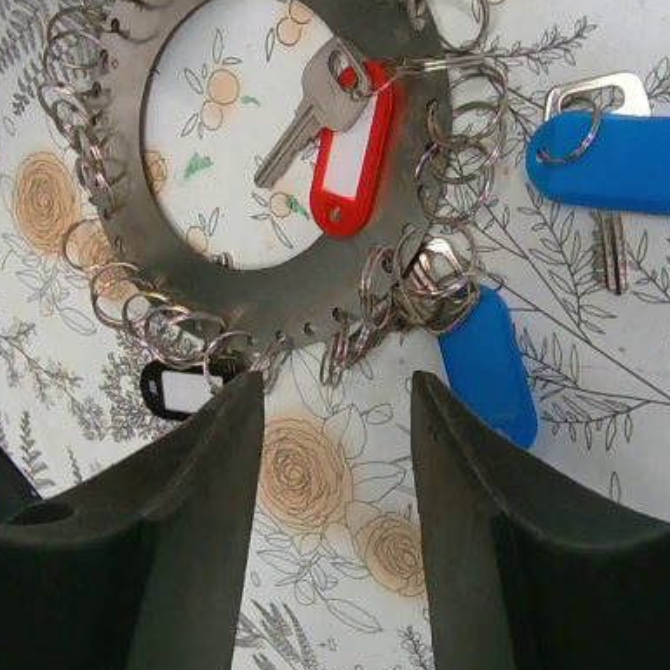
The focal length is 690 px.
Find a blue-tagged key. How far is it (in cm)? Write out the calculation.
Pixel: (603, 160)
Edge pixels: (634, 211), (642, 117)
Size in the image = sqrt((642 - 634)**2 + (211 - 117)**2) = 94 px
Real size ~ 2.2 cm
Depth = focal length * real size / size in the image = 690 * 2.2 / 94 = 16.1 cm
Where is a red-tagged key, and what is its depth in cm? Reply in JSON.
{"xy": [350, 159], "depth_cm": 19.3}
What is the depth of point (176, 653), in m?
0.078
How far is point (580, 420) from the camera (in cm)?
17.8
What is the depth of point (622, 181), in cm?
15.9
